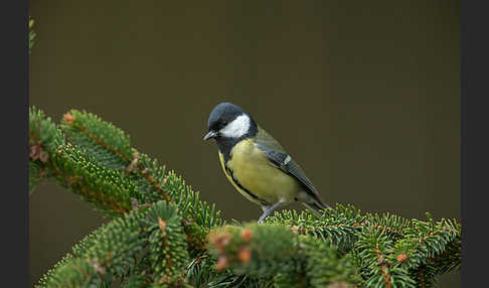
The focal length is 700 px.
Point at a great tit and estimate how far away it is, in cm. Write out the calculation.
Location: (259, 162)
Endpoints: (210, 113), (318, 214)
Size in the image = √((318 - 210)² + (214 - 113)²) = 148 px
Actual size ≈ 10.2 cm
Distance = focal length · actual size / size in the image = 700 · 10.2 / 148 = 48.2 cm
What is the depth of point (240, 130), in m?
0.49
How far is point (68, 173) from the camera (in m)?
0.32
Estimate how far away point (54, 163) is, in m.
0.32
